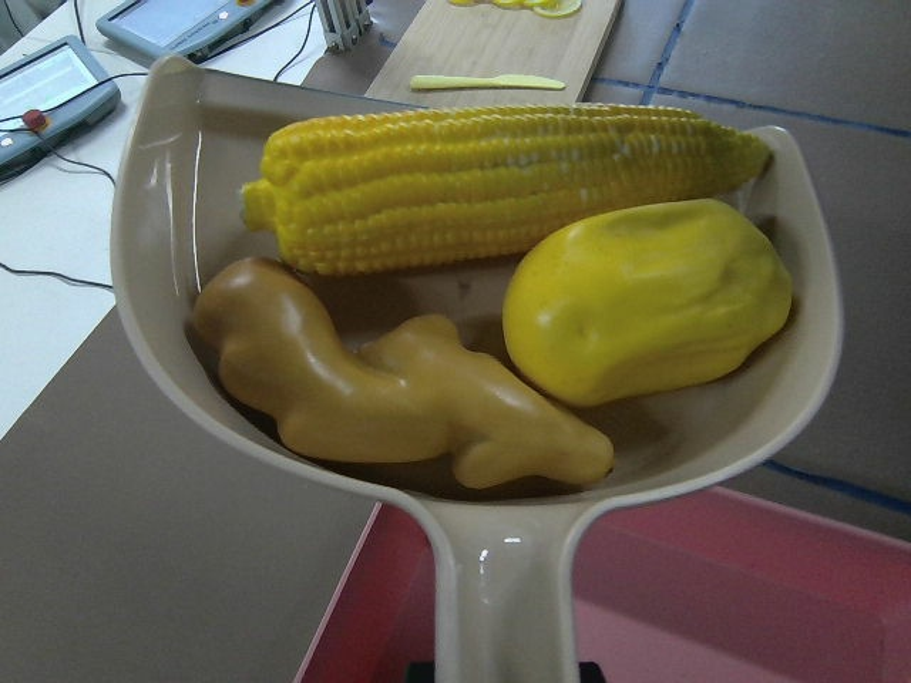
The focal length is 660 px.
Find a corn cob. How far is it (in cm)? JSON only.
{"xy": [372, 192], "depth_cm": 19.6}
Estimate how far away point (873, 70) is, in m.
0.701
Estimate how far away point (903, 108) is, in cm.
66.4
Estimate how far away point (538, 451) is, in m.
0.192
